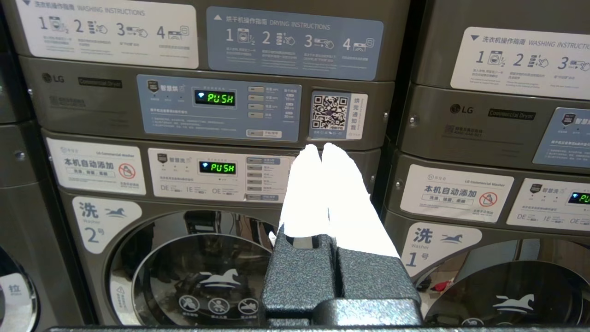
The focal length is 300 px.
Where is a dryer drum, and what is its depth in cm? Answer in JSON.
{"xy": [189, 265], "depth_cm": 70.7}
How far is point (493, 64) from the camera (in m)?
0.487
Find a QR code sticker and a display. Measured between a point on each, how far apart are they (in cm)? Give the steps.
QR code sticker: pixel (330, 105), depth ≈ 54.2 cm
Display: pixel (205, 97), depth ≈ 52.5 cm
Offset in the image plane ≈ 22.0 cm
Depth offset = 54.2 - 52.5 = 1.7 cm
Straight-line distance = √(offset in the image plane² + depth offset²) = √(22.0² + 1.7²) = 22.1 cm
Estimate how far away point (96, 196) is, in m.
0.617
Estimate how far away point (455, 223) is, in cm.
61.8
